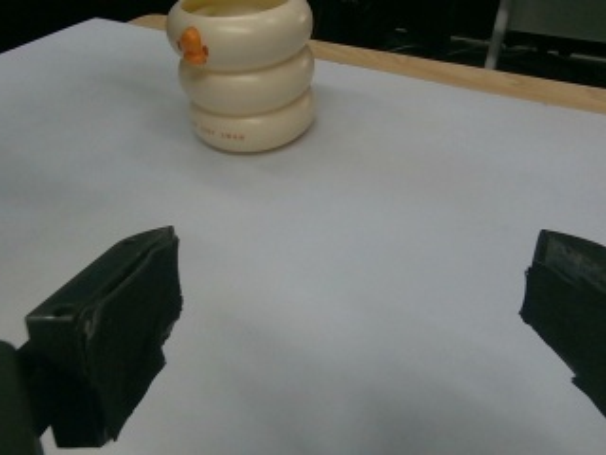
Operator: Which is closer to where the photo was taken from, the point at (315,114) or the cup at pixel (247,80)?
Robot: the cup at pixel (247,80)
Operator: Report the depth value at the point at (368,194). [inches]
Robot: 11 inches
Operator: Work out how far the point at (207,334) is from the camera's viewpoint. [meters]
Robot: 0.21 meters
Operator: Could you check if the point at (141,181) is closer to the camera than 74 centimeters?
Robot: yes
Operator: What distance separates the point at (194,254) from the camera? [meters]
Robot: 0.25 meters
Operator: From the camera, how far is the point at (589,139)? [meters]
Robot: 0.31 meters
